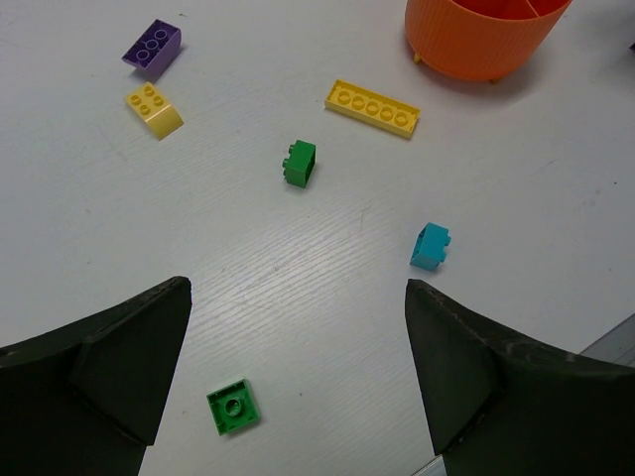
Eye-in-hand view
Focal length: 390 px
(1) Which way, left or right, should the yellow brick at pixel (349,99) be dragged across the image to reach the purple brick at pixel (153,52)?
Solution: left
(2) In the frame, is the yellow brick at pixel (349,99) to the right or to the left of the small green brick at pixel (234,411)?
Solution: right
(3) To be placed on the small green brick at pixel (234,411), does the yellow brick at pixel (349,99) have to go down or up in the frame?
Solution: down
